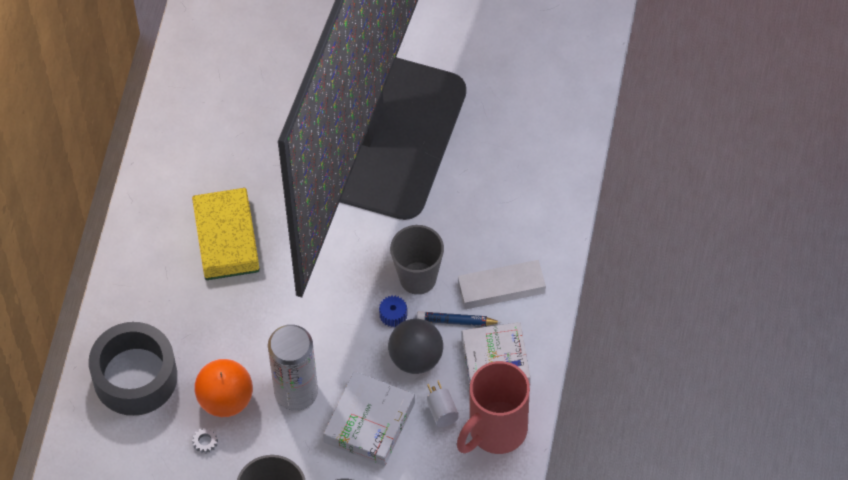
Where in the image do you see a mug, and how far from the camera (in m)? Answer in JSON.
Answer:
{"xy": [497, 409], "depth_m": 3.381}

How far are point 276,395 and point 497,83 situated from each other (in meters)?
0.522

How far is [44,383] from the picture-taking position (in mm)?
4121

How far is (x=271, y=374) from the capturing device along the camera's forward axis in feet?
10.973

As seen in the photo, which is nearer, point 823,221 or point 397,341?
point 397,341

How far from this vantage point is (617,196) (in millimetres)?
4255

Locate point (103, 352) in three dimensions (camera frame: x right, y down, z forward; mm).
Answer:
(-384, 135, 3385)

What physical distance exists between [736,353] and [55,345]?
99.9 cm

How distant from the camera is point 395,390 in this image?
337.0 centimetres

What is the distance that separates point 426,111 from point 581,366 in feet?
2.264

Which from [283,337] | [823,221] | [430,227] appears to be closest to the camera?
[283,337]

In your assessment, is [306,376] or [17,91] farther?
[17,91]

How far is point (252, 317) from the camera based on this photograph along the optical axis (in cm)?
344.8

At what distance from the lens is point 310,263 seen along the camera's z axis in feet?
10.938

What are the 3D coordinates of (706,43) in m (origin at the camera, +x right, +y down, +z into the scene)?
(0.438, -0.305, 4.381)

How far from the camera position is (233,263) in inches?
135.76

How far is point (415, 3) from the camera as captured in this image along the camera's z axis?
352.4cm

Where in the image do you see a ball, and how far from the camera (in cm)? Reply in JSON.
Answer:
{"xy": [415, 346], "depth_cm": 335.6}

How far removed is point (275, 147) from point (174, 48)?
20.0 centimetres
